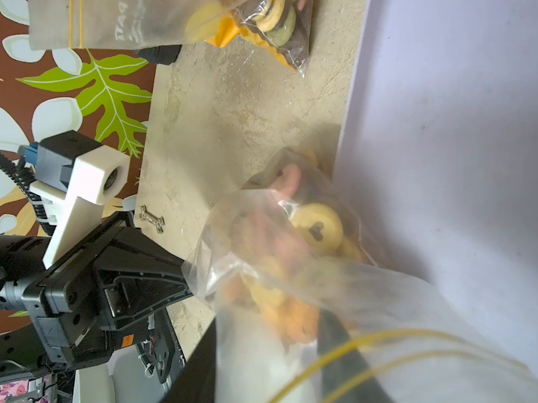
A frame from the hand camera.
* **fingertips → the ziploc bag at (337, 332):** 25 mm.
